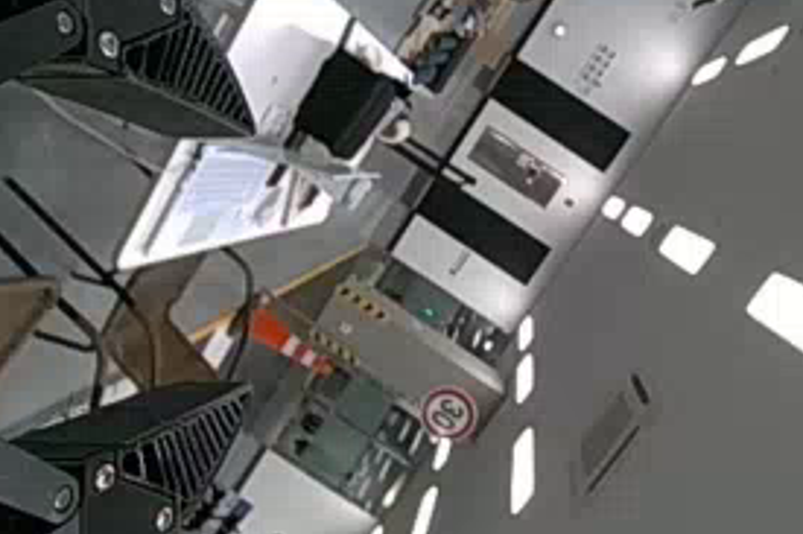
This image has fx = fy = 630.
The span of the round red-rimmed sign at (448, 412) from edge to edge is 0.44 m.
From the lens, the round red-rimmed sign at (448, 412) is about 5.00 m away.
